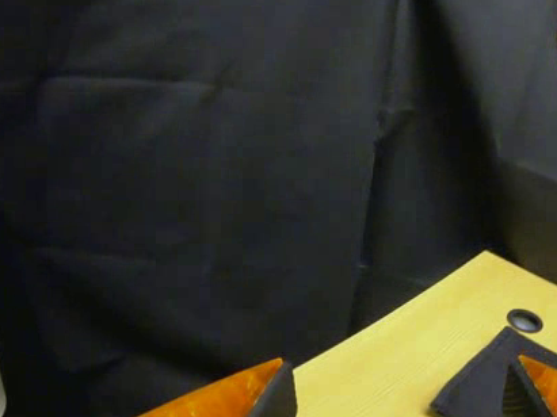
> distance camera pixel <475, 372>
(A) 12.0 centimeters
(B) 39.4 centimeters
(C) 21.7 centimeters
(B) 39.4 centimeters
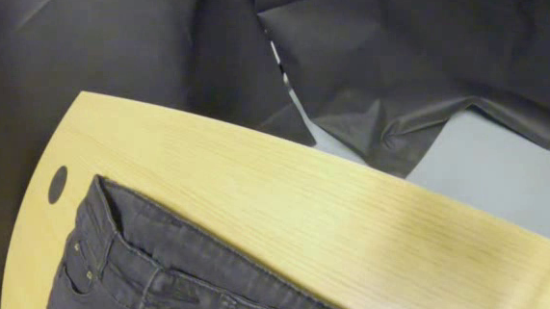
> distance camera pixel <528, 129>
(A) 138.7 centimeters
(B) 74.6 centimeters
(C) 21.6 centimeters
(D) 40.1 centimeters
(B) 74.6 centimeters
